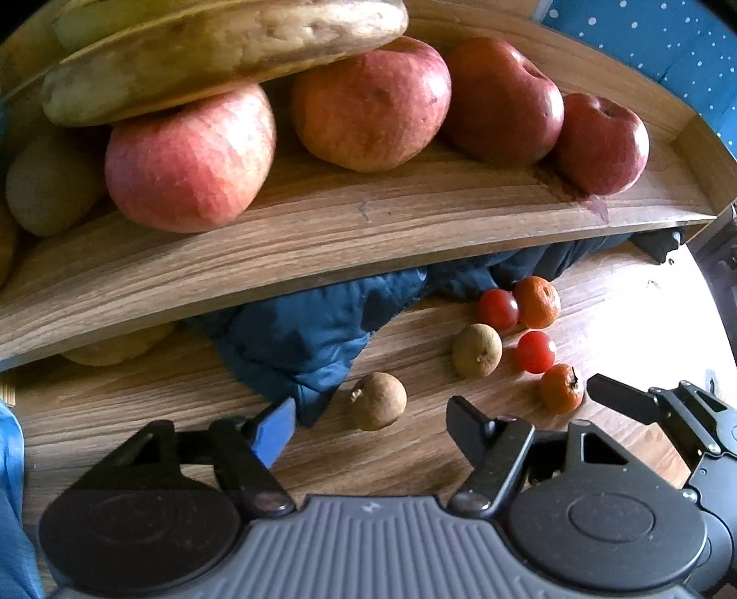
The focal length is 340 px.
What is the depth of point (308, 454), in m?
0.157
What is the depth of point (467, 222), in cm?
14.2
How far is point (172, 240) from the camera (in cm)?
11.6
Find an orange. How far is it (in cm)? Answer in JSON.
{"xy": [538, 300], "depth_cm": 18.5}
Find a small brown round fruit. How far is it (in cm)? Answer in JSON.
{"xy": [477, 346], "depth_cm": 16.9}
